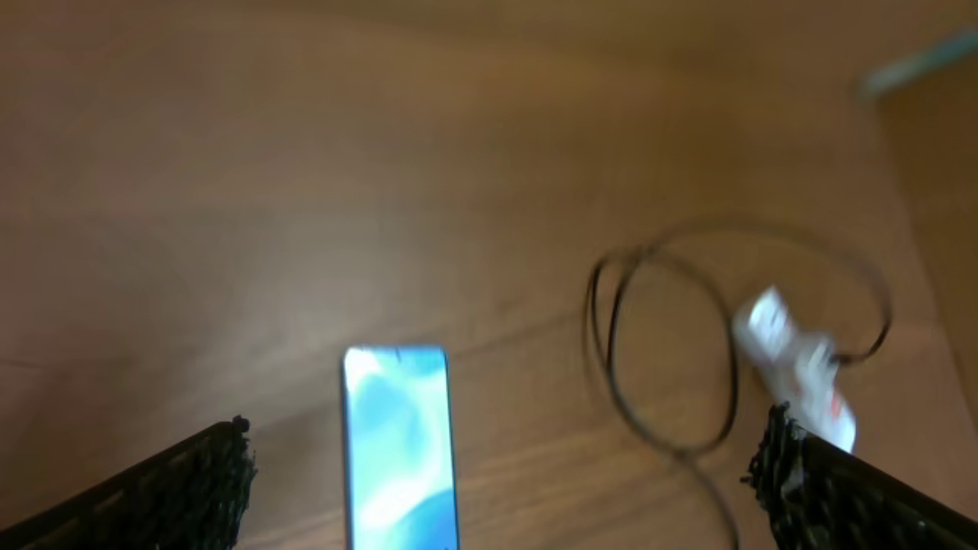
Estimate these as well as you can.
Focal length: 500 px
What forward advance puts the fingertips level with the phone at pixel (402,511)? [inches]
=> 6.4
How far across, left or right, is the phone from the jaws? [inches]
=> left by 2.4
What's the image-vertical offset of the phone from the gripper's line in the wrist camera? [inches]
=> down by 8.7
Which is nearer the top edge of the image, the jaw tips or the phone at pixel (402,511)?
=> the jaw tips
